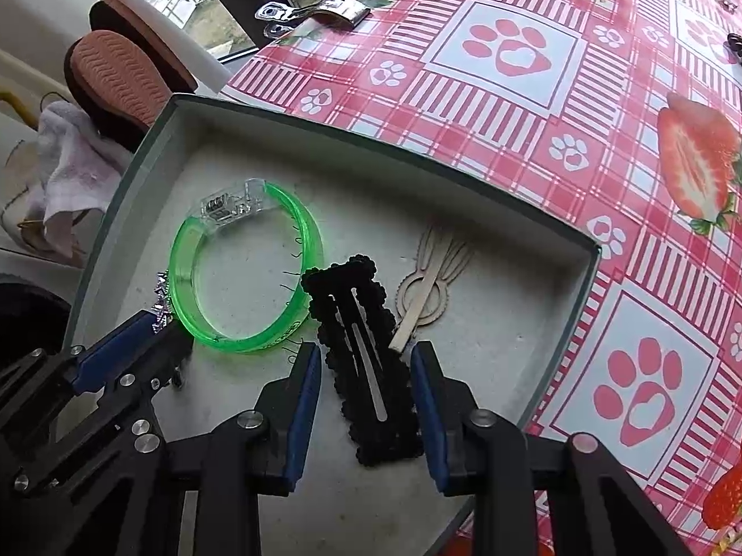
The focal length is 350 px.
Give me the width of the black plastic hair clip at (349,302), please.
Options: 0.039m | 0.025m
-> 0.025m
Find the distance between the tray at (339,543) and the black plastic hair clip at (349,302).
Options: 0.189m | 0.316m | 0.528m | 0.113m
-> 0.113m
